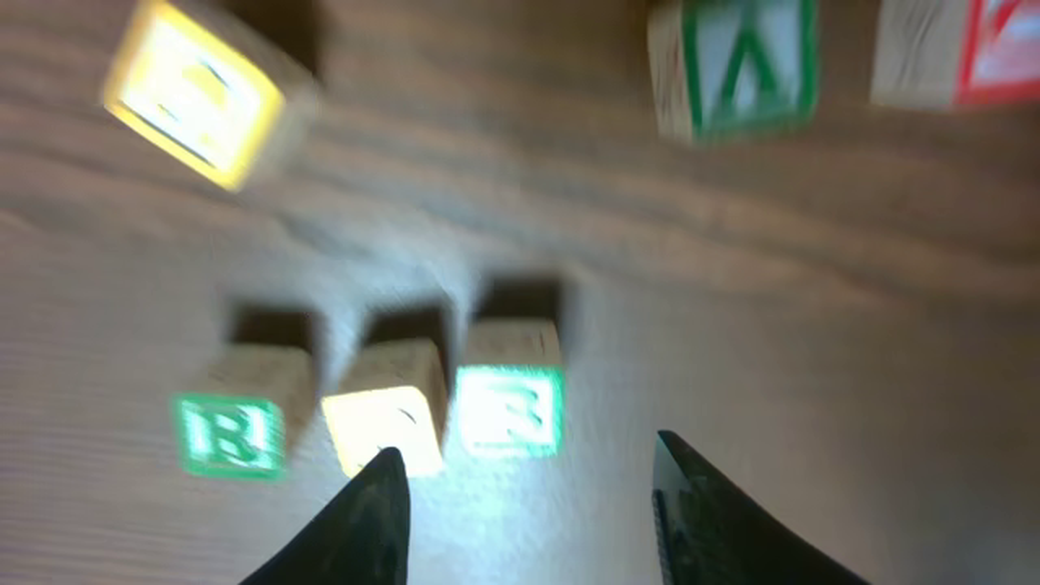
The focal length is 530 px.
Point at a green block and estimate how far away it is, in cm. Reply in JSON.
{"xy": [229, 424], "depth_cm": 15.4}
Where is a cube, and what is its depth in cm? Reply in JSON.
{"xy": [735, 62], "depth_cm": 11.9}
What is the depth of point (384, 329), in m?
0.176
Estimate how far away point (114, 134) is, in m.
0.153
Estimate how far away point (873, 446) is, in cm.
19.6
